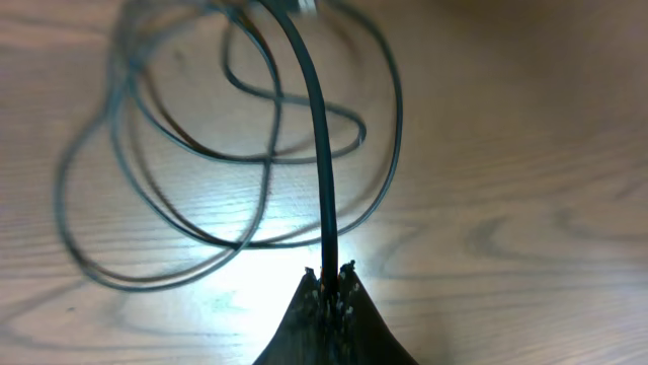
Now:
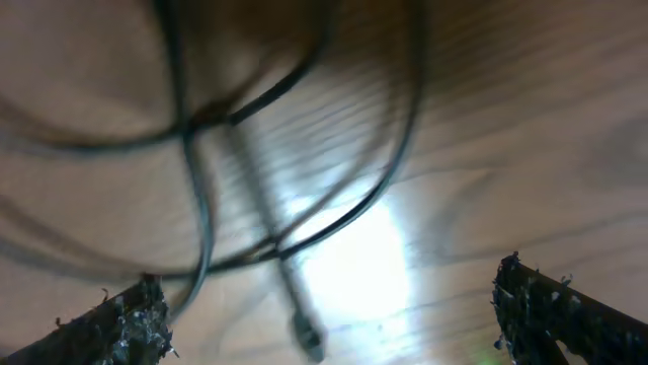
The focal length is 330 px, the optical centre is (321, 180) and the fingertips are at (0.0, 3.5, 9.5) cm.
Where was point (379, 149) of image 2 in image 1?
[363, 201]
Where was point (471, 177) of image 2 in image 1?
[407, 230]
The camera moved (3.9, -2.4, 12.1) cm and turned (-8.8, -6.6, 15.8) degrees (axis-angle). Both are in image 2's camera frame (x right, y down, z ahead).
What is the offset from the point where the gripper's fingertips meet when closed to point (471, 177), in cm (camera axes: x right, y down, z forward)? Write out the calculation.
In image 1: (407, 230)
Lens distortion: small
Corrected for the turn = (407, 230) rotated by (8.8, 6.6, -15.8) degrees = (452, 149)
Shift in y = 149 − 177 = -28 px
Pixels from centre = 149 − 180 = -31 px
Depth = (focal length × move down − pixels from centre × move ahead) ÷ shift = (330 × (-2.4) − (-31) × 12.1) ÷ (-28) = (-792 − (-375.1)) ÷ (-28) = -416.9 ÷ (-28) = 14.9 cm
Right of the camera = (x − centre x) × depth ÷ focal length = (471 − 321) × 14.9 ÷ 330 = 6.8 cm
Down from the camera = (y − centre y) × depth ÷ focal length = (177 − 180) × 14.9 ÷ 330 = -0.1 cm
From the fingertips = (right, down, depth) − fingertips = (6.8, -0.1, 14.9) − (0.0, 3.5, 9.5) = (6.8, -3.6, 5.4) cm
If I closed now, would that point be between the fingertips? no
